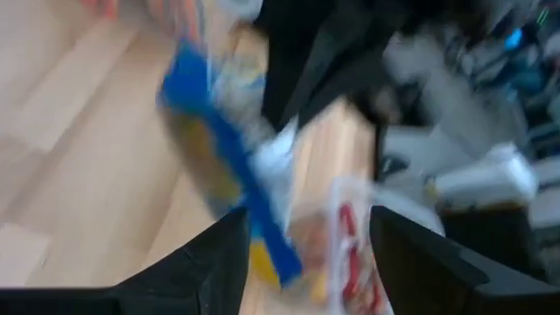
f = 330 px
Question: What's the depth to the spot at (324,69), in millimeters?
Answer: 171mm, roughly.

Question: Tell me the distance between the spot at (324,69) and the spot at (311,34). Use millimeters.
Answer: 19mm

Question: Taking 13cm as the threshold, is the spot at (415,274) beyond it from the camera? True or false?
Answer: False

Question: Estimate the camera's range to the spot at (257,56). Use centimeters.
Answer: Around 62cm.

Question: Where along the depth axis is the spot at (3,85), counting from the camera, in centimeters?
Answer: The camera is 34cm from the spot at (3,85).

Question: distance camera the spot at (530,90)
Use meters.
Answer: I'd estimate 4.07m.

